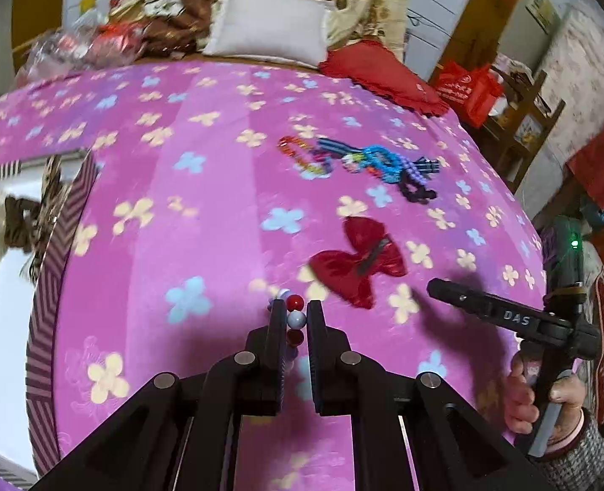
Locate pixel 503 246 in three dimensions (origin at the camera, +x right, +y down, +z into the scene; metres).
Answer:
(0.365, 0.001, 0.366)

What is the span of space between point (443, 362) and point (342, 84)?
0.626 m

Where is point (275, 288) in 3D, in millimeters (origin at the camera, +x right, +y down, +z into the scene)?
(-22, 36, 213)

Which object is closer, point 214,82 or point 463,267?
point 463,267

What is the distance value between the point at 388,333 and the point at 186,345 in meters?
0.170

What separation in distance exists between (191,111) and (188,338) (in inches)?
13.08

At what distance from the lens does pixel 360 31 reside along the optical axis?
74.2cm

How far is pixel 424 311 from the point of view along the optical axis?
23.9 centimetres

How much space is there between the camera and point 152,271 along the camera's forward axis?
0.189 m

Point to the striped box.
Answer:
(51, 292)

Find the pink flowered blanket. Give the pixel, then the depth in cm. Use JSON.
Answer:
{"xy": [214, 233], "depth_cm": 22.7}

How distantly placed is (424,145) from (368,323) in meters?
0.442

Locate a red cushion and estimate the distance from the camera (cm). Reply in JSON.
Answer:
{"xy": [382, 75], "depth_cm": 61.9}

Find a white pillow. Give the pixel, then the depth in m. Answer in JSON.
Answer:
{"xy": [268, 33], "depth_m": 0.617}

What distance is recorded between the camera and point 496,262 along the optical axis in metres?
0.332

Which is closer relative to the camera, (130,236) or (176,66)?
(130,236)

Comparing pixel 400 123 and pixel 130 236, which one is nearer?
pixel 130 236

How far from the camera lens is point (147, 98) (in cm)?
33.8

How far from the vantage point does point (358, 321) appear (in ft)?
0.708

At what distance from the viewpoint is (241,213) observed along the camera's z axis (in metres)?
0.249

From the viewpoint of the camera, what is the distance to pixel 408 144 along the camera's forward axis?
0.460 meters
